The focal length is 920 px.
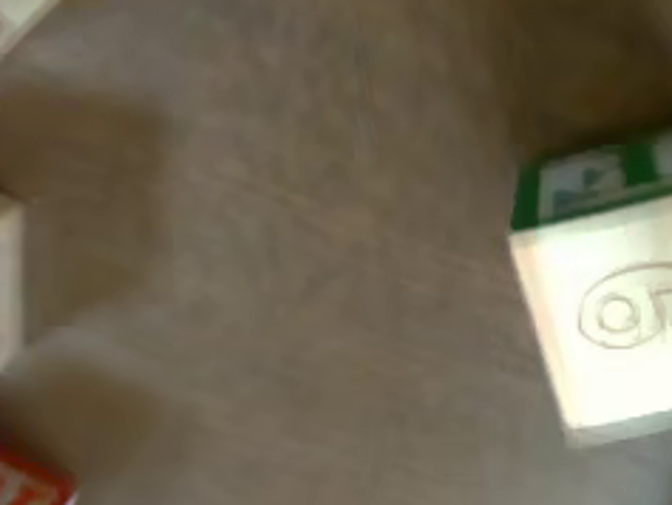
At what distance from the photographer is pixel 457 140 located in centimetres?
14.4

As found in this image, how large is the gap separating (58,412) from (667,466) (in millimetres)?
113

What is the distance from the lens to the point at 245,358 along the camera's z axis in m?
0.169

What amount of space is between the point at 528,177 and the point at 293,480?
0.252 feet

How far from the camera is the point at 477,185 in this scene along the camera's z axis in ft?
0.481

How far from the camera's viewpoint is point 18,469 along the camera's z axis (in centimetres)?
18.6

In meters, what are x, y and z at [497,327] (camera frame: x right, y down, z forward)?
(0.028, 0.013, 0.156)

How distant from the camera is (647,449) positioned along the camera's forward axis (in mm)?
158

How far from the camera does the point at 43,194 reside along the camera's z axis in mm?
165

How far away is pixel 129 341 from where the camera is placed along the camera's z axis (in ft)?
0.568

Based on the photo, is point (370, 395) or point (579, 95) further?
point (370, 395)

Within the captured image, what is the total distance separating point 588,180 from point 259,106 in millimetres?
54

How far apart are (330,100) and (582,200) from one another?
4.6 centimetres

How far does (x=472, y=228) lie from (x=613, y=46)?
0.120ft

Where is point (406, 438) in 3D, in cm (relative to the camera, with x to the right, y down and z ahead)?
(1.3, 3.4, 16.9)

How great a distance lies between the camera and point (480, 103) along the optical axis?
141 mm

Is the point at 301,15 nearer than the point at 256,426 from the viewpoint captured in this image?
Yes

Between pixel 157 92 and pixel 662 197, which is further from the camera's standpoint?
pixel 157 92

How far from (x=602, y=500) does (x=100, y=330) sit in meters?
0.095

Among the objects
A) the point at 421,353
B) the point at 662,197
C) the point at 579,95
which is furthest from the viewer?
the point at 421,353

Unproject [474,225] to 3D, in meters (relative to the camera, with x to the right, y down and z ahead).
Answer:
(0.023, -0.004, 0.149)

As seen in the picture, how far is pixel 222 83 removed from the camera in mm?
150

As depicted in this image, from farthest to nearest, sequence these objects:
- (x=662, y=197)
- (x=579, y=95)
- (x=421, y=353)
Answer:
(x=421, y=353) → (x=579, y=95) → (x=662, y=197)
